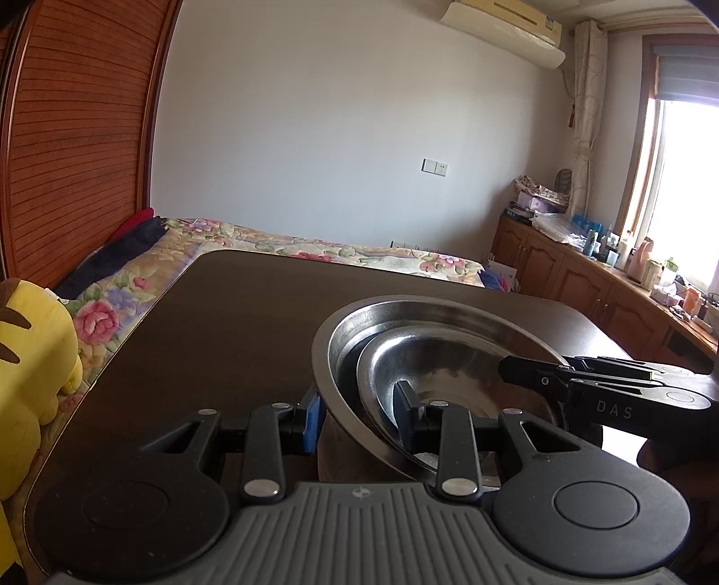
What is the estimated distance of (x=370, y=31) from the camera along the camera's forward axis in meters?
1.54

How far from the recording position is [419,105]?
5.987 ft

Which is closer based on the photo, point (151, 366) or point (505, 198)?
point (151, 366)

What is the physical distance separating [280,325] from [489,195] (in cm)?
224.3

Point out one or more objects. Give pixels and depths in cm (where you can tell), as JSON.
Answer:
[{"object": "dark wooden table", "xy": [233, 324], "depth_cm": 31.4}, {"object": "big steel bowl", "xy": [341, 355], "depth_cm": 18.5}, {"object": "smaller steel bowl", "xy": [431, 360], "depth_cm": 22.7}, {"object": "flowered cover", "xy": [315, 247], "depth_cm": 138.3}, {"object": "yellow plush toy", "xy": [27, 355]}]

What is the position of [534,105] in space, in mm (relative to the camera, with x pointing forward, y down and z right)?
(1846, -1516, 1233)

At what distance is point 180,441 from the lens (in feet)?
0.26

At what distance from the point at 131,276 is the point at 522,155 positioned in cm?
242.3

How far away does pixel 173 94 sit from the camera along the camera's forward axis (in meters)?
1.54

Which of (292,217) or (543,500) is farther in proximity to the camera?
(292,217)

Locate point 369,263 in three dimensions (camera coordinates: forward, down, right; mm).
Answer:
(1359, -212, 21)

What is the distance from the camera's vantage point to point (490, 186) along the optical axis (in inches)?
83.98

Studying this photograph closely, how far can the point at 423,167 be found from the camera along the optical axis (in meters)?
2.03

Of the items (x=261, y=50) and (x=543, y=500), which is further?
(x=261, y=50)

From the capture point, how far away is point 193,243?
3.574ft

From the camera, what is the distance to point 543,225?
1785 mm

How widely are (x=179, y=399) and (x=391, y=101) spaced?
2.13 m

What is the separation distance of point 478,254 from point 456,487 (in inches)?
98.53
